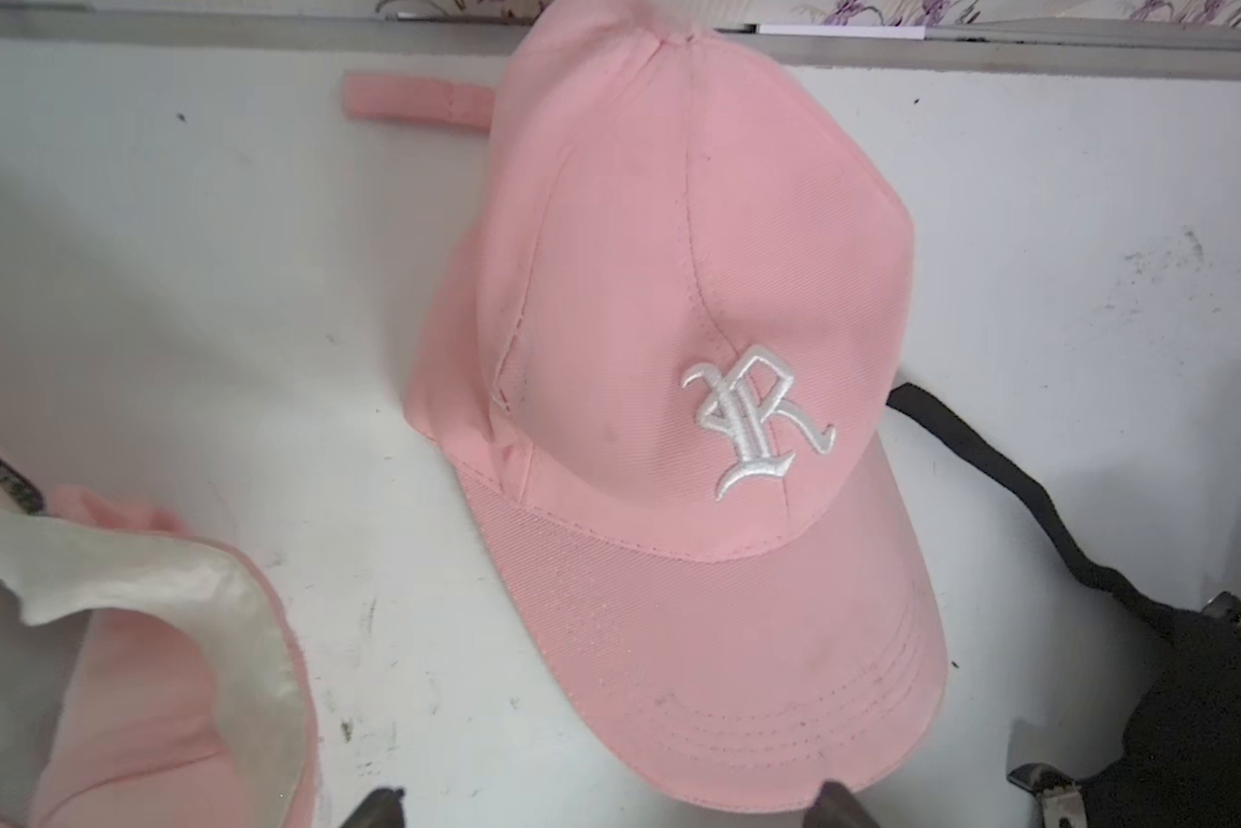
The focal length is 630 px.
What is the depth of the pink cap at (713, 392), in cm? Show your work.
Physical size ≈ 16.3 cm
Edges: (407, 415), (892, 379)
Size in pixels = √((892 − 407)² + (415 − 379)²) = 486 px
Depth = focal length × physical size ÷ size in pixels = 630 × 16.3 ÷ 486 = 21.1 cm
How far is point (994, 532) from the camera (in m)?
0.284
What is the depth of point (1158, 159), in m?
0.356
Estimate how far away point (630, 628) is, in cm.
20.8
